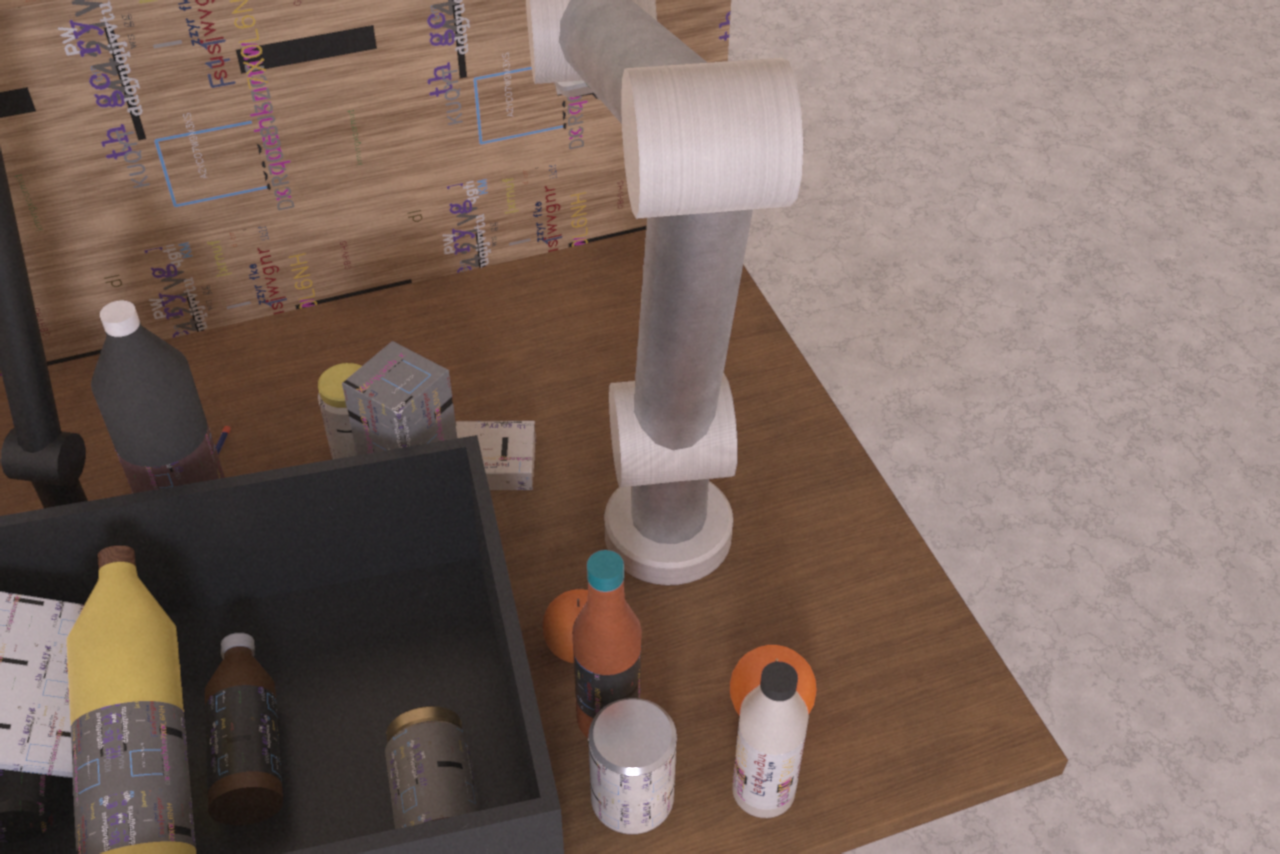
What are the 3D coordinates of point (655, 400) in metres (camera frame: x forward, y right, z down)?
(1.211, 0.014, -0.023)

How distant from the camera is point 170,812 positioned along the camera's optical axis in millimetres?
1080

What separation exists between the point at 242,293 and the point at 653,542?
24.14 inches

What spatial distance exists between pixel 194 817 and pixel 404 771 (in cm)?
20.4

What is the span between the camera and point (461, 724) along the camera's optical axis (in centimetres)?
123.9

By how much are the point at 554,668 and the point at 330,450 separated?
371mm

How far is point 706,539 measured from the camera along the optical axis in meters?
1.40

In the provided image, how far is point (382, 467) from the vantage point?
1.29 metres

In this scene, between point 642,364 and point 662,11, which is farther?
point 662,11

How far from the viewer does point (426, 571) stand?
1.41 m

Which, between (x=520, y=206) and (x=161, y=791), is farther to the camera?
(x=520, y=206)

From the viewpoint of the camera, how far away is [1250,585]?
256.5cm

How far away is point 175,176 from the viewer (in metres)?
1.50

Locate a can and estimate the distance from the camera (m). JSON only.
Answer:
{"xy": [632, 765], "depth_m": 1.135}

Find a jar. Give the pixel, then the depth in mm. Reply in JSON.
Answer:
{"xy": [429, 767], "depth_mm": 1171}

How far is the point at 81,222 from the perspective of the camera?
150.2cm

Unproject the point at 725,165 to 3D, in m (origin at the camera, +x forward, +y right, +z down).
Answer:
(0.911, 0.057, -0.173)

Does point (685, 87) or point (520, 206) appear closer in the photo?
point (685, 87)

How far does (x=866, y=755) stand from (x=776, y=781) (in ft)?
0.42
